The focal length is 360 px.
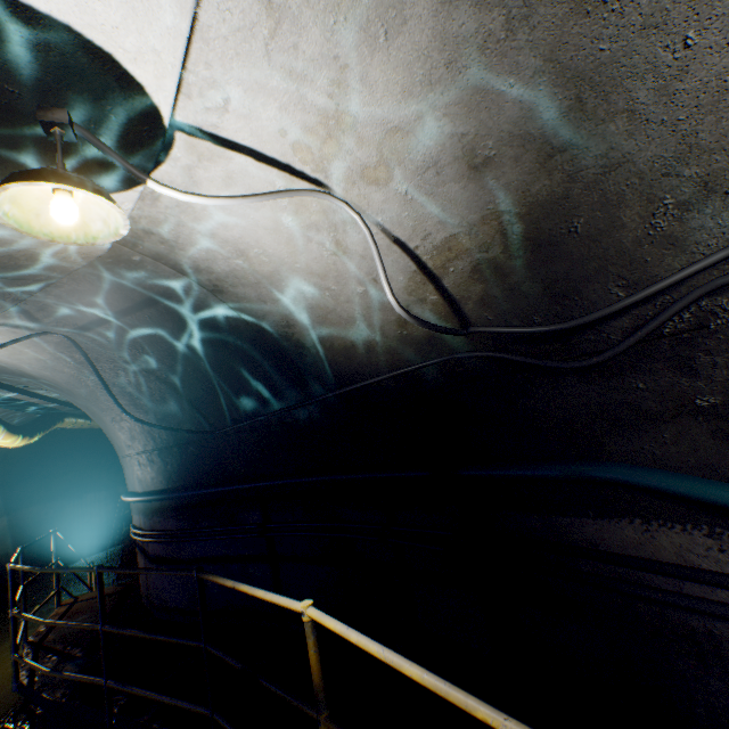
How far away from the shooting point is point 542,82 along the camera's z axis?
145 centimetres

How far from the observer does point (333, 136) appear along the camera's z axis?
1.91 metres

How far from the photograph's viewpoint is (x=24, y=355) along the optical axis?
4.51 metres

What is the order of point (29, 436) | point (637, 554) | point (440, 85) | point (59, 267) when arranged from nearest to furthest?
point (440, 85), point (637, 554), point (59, 267), point (29, 436)

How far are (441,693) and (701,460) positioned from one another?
4.99 ft

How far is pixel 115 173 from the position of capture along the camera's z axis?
208 centimetres

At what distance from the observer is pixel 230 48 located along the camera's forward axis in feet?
5.25

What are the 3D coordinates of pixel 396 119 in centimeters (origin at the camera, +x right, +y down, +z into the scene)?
(16, -118, 175)

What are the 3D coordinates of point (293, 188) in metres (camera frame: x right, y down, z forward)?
(-0.44, -1.09, 2.26)

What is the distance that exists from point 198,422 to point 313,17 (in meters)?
4.18

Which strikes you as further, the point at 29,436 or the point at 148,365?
the point at 29,436

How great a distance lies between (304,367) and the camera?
3.61 metres

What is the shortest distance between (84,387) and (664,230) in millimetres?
6080

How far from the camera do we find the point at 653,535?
6.08ft

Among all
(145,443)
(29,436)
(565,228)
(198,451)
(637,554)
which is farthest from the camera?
(29,436)

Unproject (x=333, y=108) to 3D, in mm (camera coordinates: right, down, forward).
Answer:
(-154, -1255, 1789)

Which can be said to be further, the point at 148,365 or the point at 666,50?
the point at 148,365

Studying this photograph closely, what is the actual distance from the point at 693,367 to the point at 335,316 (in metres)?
2.25

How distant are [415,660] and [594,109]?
13.1 ft

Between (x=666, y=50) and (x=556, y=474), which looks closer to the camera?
(x=666, y=50)

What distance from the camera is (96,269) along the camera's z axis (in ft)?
10.4

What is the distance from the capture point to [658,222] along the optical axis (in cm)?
153

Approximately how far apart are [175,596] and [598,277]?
19.2 ft
